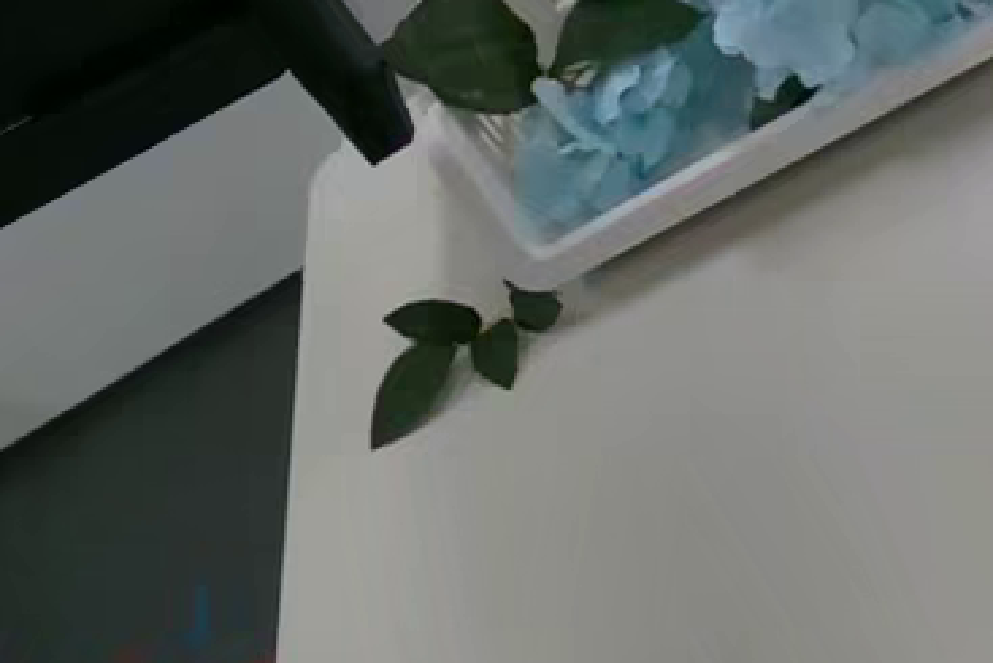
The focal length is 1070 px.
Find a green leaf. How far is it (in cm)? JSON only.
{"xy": [461, 41], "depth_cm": 60.1}
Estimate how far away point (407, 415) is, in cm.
62.2
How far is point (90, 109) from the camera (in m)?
0.220
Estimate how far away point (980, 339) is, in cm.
45.3
